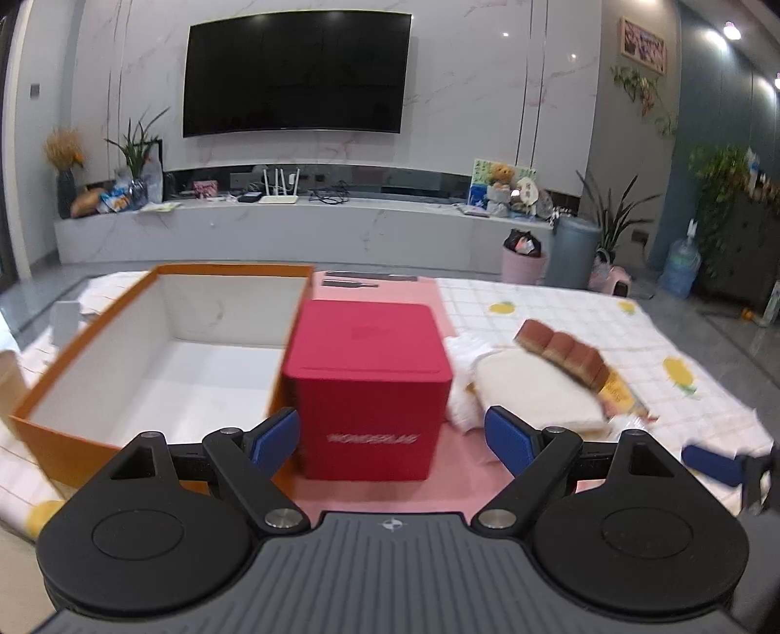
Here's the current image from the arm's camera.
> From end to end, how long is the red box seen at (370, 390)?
0.16 meters.
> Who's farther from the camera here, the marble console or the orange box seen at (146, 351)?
The marble console.
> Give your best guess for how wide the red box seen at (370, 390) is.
0.11 meters.
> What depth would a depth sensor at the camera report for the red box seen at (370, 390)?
0.24 meters.
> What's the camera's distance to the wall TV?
1.48 meters.
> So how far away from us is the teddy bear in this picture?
1.82 meters.
